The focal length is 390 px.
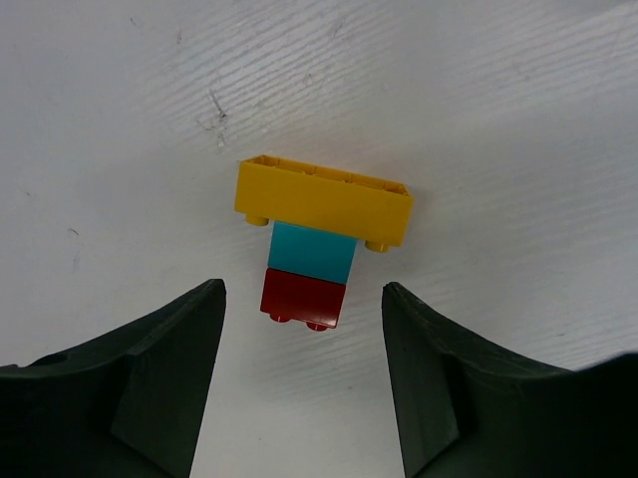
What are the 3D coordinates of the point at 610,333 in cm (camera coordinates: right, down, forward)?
(13.4, 4.0, 17.4)

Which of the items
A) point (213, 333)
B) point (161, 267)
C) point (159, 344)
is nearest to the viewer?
point (159, 344)

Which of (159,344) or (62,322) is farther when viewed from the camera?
(62,322)

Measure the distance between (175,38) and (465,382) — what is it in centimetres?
16.6

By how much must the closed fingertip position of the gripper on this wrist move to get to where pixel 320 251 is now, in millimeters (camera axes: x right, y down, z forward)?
(8, -15, -3)

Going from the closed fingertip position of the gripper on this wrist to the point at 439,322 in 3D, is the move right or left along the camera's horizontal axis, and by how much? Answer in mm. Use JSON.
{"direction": "right", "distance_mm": 38}

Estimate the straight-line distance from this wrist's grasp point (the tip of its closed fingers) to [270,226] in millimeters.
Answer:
41

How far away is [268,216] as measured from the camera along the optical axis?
0.144 meters

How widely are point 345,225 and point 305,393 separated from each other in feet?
0.346

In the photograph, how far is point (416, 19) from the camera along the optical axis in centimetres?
14.8

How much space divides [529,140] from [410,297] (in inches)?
3.43

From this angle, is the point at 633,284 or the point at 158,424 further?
the point at 633,284

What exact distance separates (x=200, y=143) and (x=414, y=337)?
0.124m

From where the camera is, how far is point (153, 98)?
16.8cm

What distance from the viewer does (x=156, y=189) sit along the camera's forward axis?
7.09 inches

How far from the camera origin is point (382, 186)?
0.158 m

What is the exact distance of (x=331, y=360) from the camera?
0.195m

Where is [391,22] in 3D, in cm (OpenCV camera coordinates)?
(2.9, -8.6, 14.9)

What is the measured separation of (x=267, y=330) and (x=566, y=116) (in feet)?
0.524

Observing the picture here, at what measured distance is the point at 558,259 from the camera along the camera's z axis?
16.8 cm

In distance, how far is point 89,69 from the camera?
0.550 feet

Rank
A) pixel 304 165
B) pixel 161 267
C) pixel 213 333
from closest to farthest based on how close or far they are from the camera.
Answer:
pixel 213 333, pixel 304 165, pixel 161 267

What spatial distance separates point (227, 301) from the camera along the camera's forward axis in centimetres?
19.2

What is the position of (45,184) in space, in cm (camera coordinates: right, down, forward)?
(-13.0, -2.9, 18.6)

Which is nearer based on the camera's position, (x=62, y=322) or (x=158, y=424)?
(x=158, y=424)

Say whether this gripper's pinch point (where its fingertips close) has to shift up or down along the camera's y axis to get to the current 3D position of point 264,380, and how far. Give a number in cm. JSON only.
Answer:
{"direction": "down", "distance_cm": 5.4}

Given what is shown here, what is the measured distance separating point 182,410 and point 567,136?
170mm
